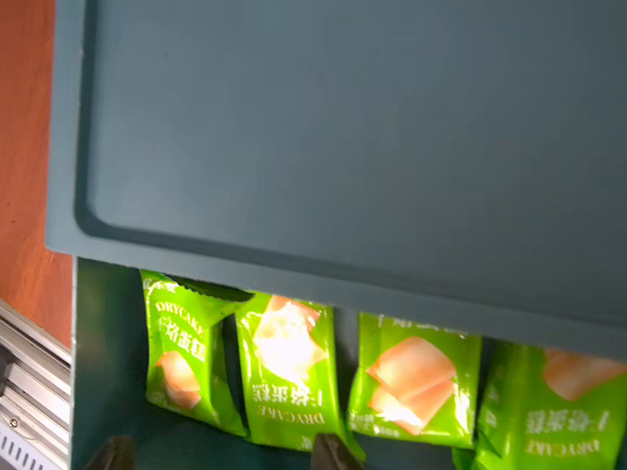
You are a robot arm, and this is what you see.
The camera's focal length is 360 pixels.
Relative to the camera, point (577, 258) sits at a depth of 0.086 m.
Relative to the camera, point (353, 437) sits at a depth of 0.153 m.
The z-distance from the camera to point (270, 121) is 0.086 m.
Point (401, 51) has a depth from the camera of 0.085 m.
